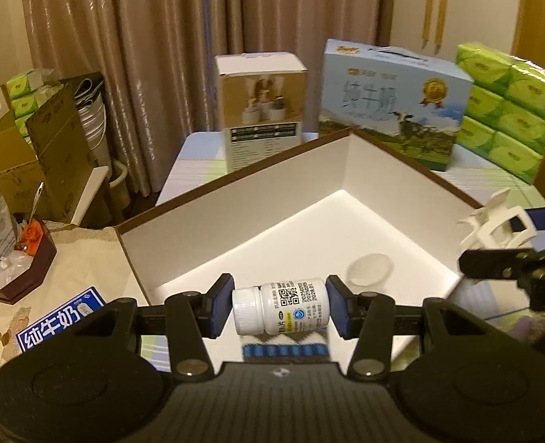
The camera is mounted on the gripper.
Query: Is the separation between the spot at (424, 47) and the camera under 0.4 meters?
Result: No.
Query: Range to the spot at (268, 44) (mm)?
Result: 1150 millimeters, roughly.
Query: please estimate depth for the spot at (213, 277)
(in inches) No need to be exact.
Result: Maybe 14 inches.
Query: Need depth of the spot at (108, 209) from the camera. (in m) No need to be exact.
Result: Approximately 1.23 meters.
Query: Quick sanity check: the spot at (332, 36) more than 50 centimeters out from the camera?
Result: Yes.
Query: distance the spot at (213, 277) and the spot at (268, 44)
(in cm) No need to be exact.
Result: About 115 centimeters apart.
